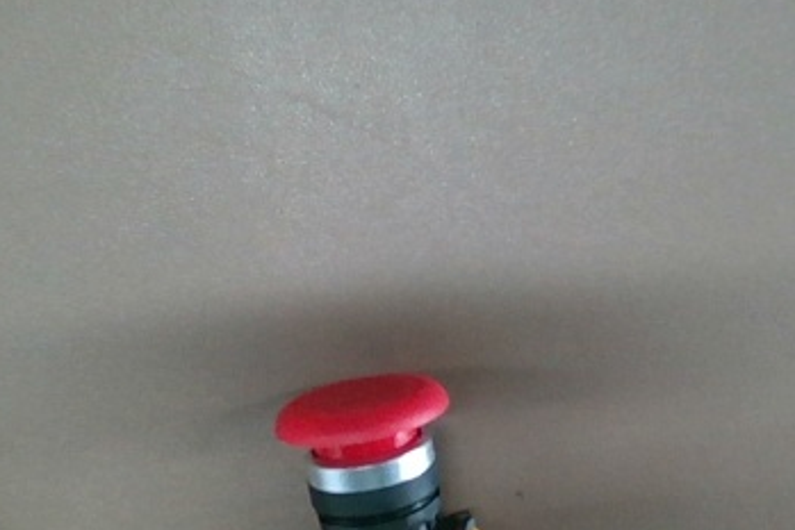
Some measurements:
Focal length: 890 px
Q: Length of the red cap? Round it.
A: 4 cm.
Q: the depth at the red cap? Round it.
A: 19 cm.
